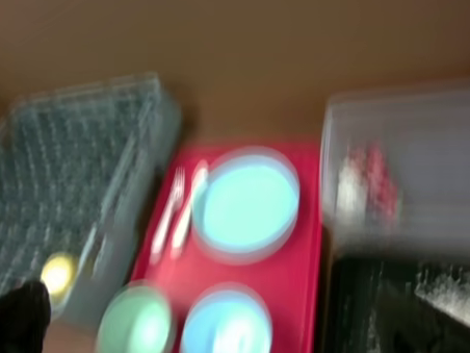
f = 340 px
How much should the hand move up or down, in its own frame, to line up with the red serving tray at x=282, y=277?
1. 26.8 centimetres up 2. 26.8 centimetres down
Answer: 2. 26.8 centimetres down
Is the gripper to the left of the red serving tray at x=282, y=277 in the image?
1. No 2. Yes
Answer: 2. Yes
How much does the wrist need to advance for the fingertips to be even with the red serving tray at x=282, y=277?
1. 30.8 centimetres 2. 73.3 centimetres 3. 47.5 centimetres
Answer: 1. 30.8 centimetres
